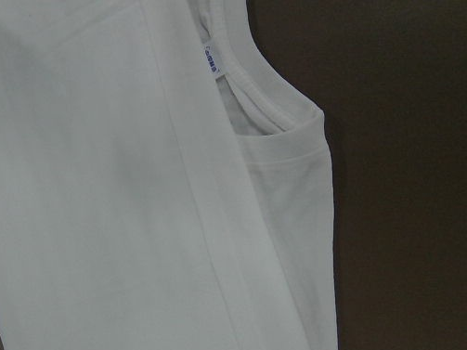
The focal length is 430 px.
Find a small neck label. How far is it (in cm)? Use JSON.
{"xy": [214, 59], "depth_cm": 32.4}
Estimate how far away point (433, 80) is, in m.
0.279
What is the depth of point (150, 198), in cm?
34.8
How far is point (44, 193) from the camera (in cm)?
39.7
